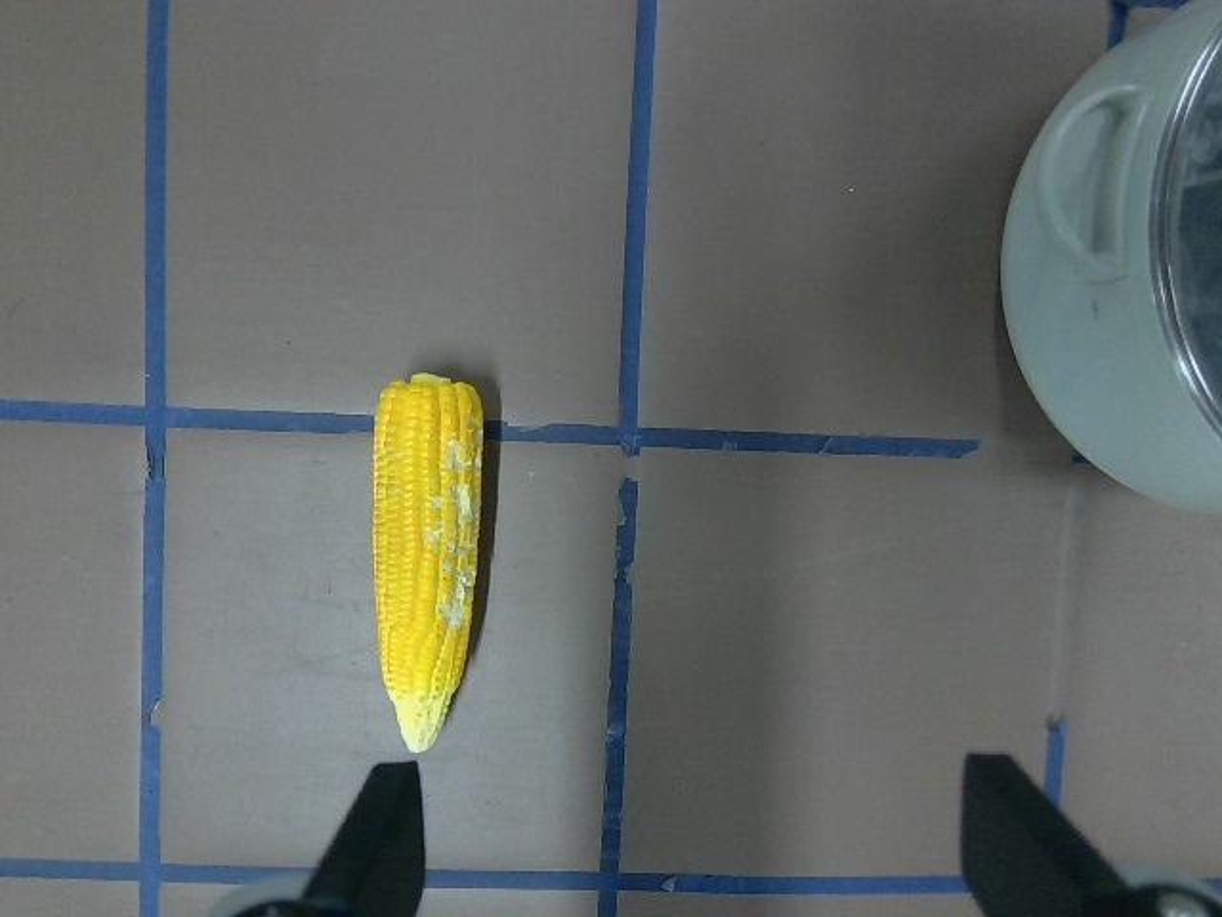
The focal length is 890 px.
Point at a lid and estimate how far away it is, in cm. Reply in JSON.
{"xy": [1186, 237], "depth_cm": 33.6}
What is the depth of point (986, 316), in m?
0.46
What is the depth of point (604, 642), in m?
0.47
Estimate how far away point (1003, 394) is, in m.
0.47
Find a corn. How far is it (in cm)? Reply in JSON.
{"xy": [430, 415], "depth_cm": 40.8}
